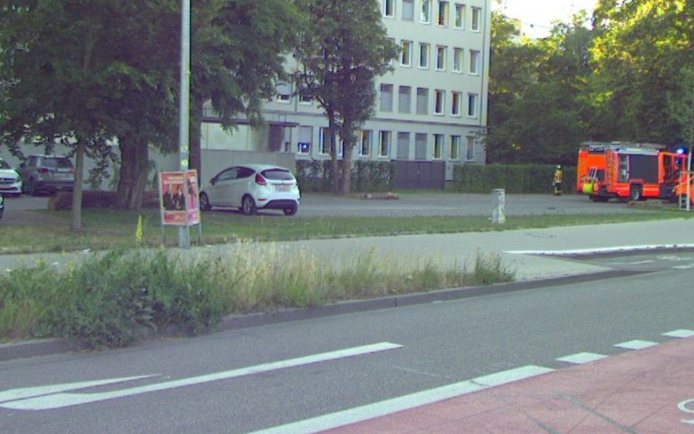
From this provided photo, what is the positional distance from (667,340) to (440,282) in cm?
365

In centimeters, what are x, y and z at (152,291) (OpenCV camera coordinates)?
(-189, 70, 838)

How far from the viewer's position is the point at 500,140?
6303cm

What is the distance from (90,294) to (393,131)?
56.3m

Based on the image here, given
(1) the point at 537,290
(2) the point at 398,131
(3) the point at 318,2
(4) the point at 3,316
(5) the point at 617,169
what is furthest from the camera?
(2) the point at 398,131

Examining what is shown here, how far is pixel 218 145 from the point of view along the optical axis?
43357 mm

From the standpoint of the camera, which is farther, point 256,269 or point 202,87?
point 202,87

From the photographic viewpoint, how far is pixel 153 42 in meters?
17.3

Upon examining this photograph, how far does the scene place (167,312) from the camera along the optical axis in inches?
333

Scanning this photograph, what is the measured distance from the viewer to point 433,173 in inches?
2108

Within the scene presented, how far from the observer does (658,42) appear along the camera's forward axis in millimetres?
61785

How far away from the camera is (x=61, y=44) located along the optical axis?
18.3m

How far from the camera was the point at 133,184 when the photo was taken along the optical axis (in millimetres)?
24804

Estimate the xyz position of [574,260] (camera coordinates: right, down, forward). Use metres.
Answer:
(3.78, 0.70, 15.42)

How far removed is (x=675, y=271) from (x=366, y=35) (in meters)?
27.6

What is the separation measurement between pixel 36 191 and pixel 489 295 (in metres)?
25.1

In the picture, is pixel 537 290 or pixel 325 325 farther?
pixel 537 290

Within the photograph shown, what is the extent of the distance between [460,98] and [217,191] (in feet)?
145

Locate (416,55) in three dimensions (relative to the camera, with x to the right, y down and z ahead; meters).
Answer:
(4.91, -11.25, 64.40)

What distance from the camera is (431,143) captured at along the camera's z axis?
6600 cm

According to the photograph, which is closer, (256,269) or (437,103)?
(256,269)

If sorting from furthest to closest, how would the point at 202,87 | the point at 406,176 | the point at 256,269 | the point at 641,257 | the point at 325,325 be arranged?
the point at 406,176 > the point at 202,87 > the point at 641,257 > the point at 256,269 > the point at 325,325

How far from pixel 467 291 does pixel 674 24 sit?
6320cm
